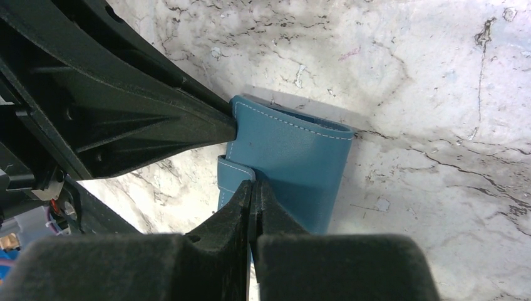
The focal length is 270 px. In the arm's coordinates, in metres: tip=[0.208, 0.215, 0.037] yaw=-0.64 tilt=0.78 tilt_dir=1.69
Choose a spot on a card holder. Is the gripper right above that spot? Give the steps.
Card holder: pixel (294, 157)
Spot straight below the gripper: (279, 170)
Error right in the picture ≈ 0.019 m
Error up in the picture ≈ 0.019 m
Picture right, in the arm's axes = (cos(yaw), sin(yaw)) = (cos(-0.64), sin(-0.64)) = (0.802, -0.597)
Picture up, in the arm's axes = (-sin(yaw), cos(yaw)) = (0.597, 0.802)
Move = error right * picture right + error up * picture up = 0.019 * (0.802, -0.597) + 0.019 * (0.597, 0.802) = (0.027, 0.004) m
New position = tip + move = (0.208, 0.215) + (0.027, 0.004) = (0.235, 0.219) m
Length of the move = sqrt(0.027^2 + 0.004^2) = 0.027 m
Lined up (within 0.02 m)? 0.027 >= 0.02, so no
